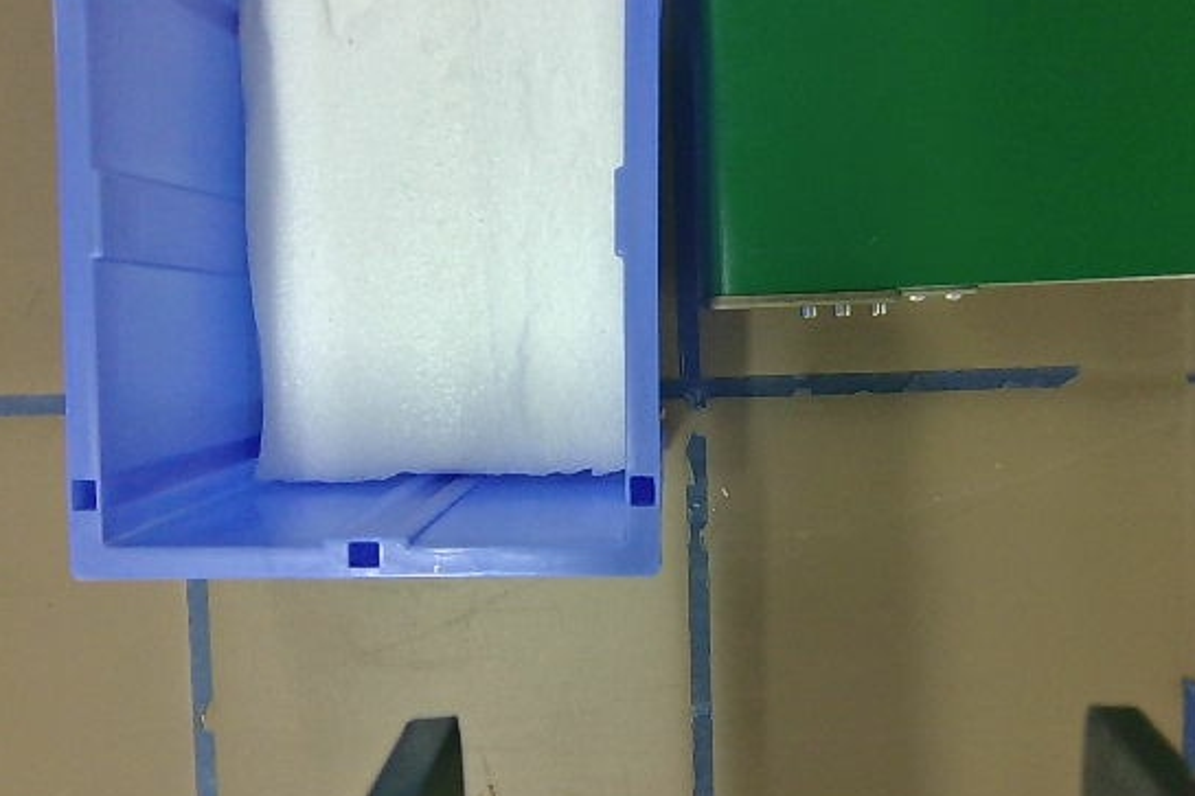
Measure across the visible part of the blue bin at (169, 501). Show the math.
True span: about 20.1 cm
Opposite edges: (62, 210), (656, 210)
Apparent span = 656 - 62 = 594 px
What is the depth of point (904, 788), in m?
0.50
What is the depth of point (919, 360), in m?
0.48
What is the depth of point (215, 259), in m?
0.42
